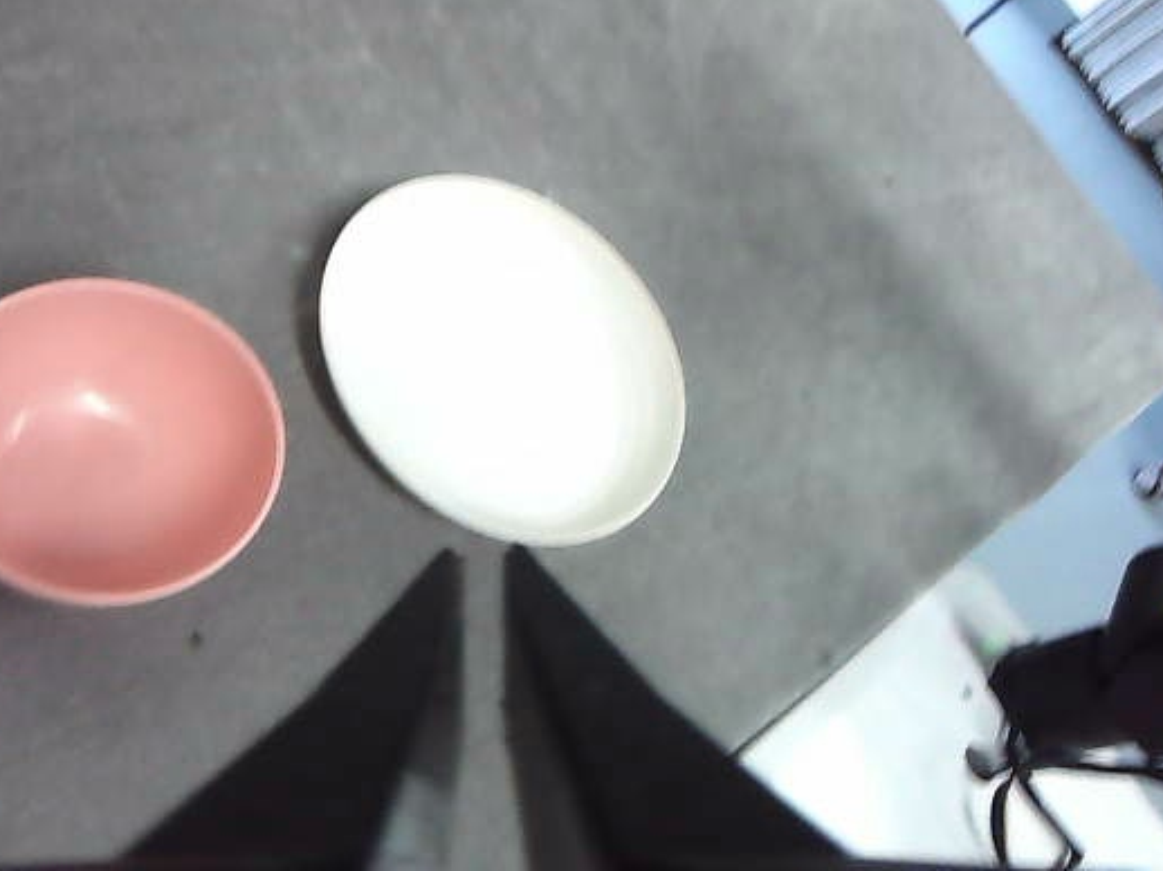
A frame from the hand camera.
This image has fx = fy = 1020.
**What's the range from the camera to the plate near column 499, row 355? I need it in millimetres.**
Depth: 520 millimetres.

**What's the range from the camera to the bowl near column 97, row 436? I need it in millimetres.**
Depth: 401 millimetres.

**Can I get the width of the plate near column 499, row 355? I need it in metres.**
My estimate is 0.202 metres.

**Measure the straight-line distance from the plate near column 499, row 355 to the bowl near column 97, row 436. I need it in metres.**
Best guess: 0.201 metres.

